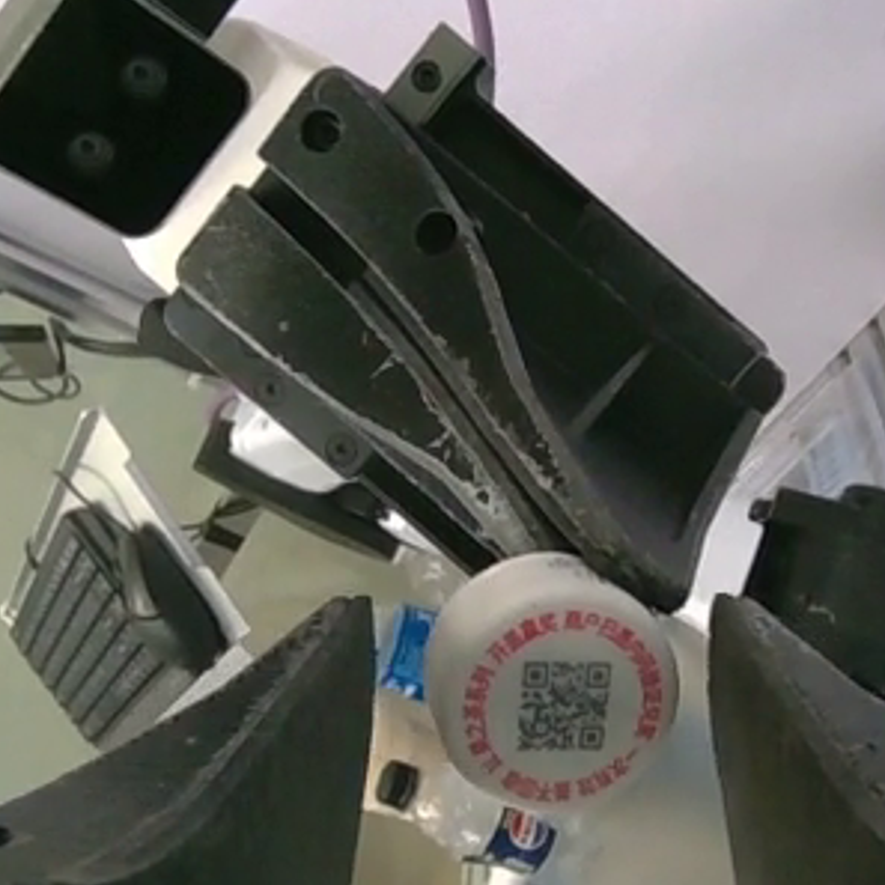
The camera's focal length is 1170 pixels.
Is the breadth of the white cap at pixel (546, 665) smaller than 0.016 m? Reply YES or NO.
NO.
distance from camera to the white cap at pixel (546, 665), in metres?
0.138 m.
